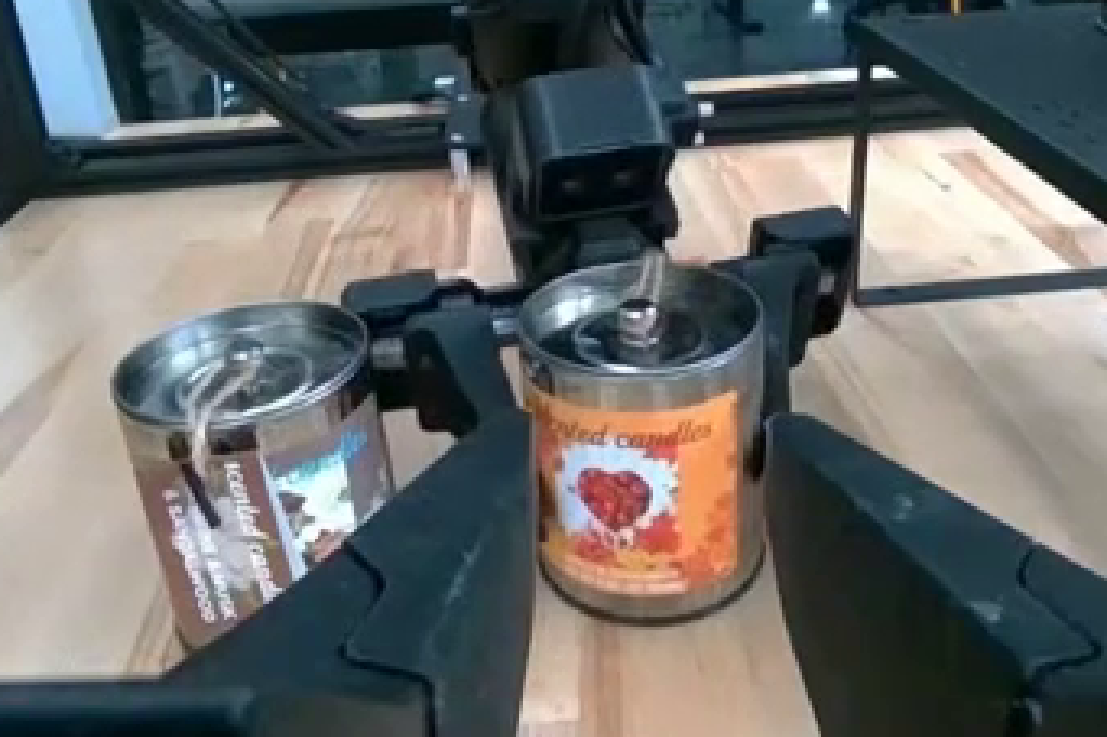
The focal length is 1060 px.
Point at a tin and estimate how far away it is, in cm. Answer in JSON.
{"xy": [248, 417], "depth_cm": 28.5}
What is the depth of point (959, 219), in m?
0.625
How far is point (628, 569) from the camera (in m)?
0.328
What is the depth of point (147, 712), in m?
0.035
